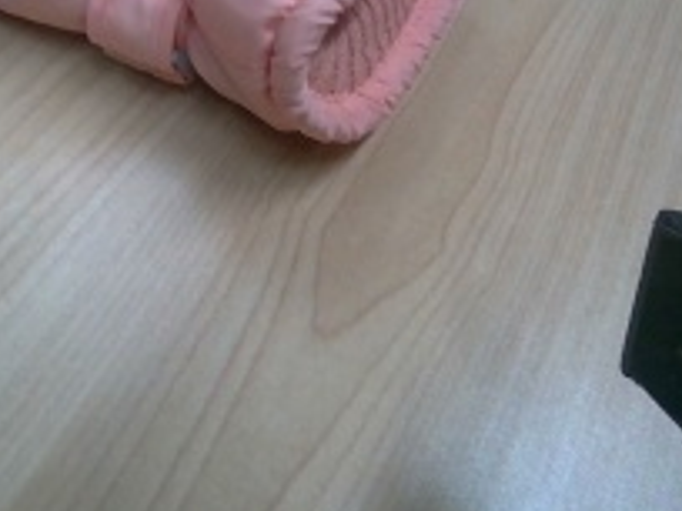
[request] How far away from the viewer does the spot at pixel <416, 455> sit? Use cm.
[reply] That's 12.5 centimeters.
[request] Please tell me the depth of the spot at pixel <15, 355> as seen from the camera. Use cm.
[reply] It's 11.9 centimeters away.
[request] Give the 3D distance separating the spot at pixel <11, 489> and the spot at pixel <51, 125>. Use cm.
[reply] Roughly 7.9 centimeters in a straight line.
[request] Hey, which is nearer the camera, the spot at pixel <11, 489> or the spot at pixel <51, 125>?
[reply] The closer one is the spot at pixel <11, 489>.
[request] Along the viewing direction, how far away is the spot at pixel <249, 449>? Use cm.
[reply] Depth: 11.9 centimeters.
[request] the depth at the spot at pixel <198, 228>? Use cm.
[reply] It's 14.2 centimeters away.
